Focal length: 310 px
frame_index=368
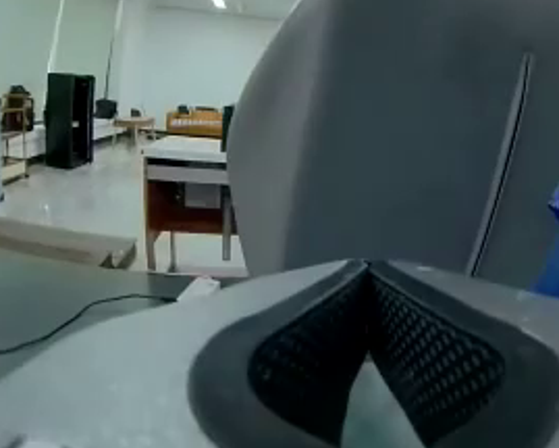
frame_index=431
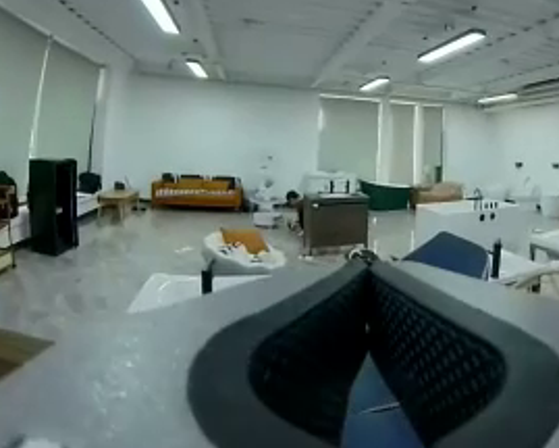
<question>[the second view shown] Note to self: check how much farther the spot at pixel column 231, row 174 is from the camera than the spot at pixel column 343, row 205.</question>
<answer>Approximately 1.55 metres.</answer>
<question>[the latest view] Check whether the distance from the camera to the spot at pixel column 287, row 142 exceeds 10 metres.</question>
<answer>nope</answer>
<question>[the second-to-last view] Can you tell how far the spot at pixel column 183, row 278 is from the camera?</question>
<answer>Roughly 1.26 metres.</answer>
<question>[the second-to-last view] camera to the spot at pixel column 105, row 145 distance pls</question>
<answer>5.07 metres.</answer>
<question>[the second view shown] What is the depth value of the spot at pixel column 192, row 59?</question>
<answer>It's 4.37 metres away.</answer>
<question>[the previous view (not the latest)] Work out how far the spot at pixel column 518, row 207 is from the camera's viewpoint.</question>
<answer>It's roughly 0.22 metres from the lens.</answer>
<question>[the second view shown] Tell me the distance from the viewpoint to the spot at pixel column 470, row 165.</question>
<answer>Its depth is about 4.75 metres.</answer>
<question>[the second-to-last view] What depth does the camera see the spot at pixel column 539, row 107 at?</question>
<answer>It's 0.17 metres away.</answer>
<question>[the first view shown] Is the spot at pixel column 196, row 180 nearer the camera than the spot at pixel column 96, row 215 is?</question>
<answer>yep</answer>
